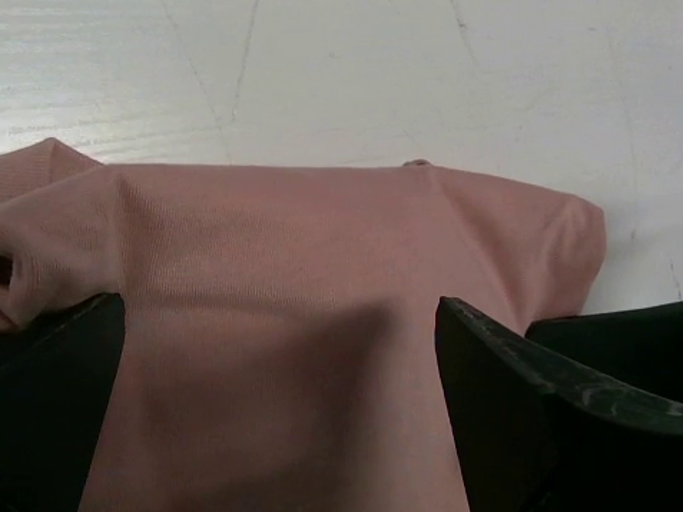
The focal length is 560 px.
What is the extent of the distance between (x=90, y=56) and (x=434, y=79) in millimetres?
133

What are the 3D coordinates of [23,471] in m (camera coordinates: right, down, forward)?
(-0.056, 0.038, 0.094)

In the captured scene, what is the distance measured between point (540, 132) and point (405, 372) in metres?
0.148

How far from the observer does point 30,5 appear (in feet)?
0.449

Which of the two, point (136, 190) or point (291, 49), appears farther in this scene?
point (291, 49)

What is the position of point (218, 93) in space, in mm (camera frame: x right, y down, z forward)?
(-38, -50, 169)

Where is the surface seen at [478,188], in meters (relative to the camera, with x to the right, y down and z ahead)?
(0.050, -0.025, 0.212)

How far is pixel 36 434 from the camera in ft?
0.324

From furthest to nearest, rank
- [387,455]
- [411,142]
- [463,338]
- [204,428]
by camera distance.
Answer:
[411,142], [387,455], [204,428], [463,338]

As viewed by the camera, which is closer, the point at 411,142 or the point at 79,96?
the point at 79,96

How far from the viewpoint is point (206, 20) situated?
0.547 ft

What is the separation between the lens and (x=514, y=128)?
25.8cm

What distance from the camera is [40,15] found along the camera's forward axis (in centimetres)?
13.8

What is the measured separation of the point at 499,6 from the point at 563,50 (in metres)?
0.050

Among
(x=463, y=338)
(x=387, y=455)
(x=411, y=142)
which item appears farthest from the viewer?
(x=411, y=142)

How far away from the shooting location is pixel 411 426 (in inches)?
7.24

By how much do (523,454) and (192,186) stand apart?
0.325 feet

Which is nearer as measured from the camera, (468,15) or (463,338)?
(463,338)

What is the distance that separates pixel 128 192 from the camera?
13.4 centimetres

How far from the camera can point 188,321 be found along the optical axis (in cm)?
14.8

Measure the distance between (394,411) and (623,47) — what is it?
0.252 m

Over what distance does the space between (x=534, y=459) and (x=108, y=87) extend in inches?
5.35

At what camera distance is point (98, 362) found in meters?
0.128
